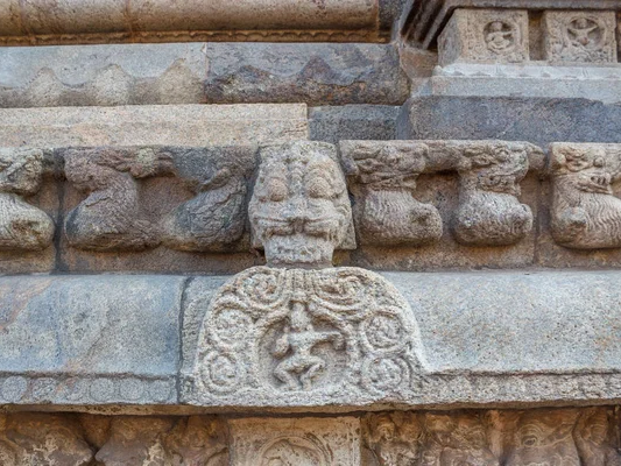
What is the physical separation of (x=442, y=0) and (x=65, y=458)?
223cm

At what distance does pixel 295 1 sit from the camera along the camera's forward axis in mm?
2880

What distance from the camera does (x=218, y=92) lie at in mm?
2770

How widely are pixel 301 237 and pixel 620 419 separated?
1205mm

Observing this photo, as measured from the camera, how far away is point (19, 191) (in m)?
2.02

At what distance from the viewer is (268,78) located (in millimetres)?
2781

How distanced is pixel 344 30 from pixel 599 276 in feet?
5.45

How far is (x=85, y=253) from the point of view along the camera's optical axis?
2077mm

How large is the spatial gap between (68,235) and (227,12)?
4.60 ft

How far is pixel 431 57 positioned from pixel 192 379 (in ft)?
6.25

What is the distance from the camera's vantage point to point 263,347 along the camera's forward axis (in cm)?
177

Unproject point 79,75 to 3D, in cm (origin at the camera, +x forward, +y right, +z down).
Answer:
(278, -104, -71)

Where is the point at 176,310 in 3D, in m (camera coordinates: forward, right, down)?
(1.84, -0.40, 0.23)

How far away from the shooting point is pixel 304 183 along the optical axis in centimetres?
186

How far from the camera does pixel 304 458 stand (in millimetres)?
1854

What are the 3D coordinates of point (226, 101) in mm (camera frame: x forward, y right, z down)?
(2771, -375, -586)

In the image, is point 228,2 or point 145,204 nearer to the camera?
point 145,204

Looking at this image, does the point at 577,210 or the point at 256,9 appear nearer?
the point at 577,210

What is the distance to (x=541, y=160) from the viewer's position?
207 centimetres

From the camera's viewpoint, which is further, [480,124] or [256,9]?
[256,9]

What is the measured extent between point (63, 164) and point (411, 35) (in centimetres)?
168
